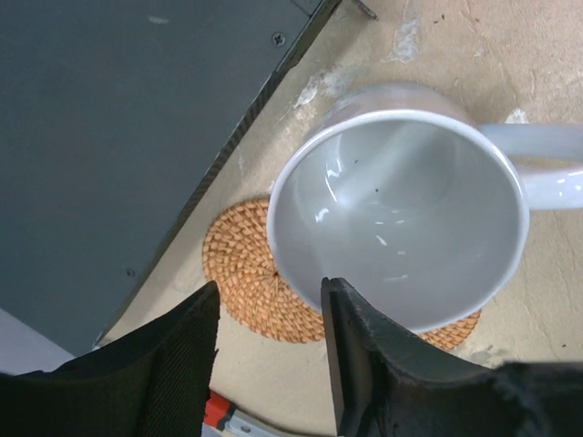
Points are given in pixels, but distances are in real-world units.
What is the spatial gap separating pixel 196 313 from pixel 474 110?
0.538 ft

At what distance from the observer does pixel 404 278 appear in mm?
168

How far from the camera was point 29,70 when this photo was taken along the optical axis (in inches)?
7.27

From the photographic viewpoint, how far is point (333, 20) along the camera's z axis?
0.612ft

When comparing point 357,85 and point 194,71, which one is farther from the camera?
point 357,85

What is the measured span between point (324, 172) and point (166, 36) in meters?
0.104

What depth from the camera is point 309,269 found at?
6.40 inches

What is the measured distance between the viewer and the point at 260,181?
233mm

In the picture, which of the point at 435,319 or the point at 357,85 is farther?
the point at 357,85

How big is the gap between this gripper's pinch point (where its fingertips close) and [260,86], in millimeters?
84

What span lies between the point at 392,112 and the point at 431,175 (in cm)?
10.4

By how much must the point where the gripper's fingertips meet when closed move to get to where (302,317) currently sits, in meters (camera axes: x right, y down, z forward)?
(0.013, 0.041, 0.118)

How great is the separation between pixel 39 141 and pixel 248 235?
12.2 centimetres

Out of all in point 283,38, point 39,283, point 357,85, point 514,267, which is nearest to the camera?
point 514,267

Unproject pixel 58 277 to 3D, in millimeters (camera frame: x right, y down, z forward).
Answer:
(-144, 36, 242)

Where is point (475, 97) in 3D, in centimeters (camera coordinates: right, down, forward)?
(9.0, -5.9, 18.8)

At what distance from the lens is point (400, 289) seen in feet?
0.537

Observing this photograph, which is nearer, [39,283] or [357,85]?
[357,85]

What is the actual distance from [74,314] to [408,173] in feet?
0.743

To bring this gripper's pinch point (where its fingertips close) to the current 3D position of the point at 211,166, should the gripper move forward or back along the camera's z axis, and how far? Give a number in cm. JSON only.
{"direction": "forward", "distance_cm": 3.9}

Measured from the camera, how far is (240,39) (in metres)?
0.158

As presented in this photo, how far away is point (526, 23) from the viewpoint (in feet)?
0.560

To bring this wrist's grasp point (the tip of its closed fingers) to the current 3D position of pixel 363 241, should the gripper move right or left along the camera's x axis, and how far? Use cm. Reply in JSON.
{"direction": "right", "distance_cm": 4.4}

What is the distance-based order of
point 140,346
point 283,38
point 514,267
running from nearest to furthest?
point 140,346, point 514,267, point 283,38

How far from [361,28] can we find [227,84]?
0.234ft

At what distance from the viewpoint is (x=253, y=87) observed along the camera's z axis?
16.5cm

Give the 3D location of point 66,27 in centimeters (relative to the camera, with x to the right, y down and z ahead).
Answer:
(-9.8, -8.3, 17.2)
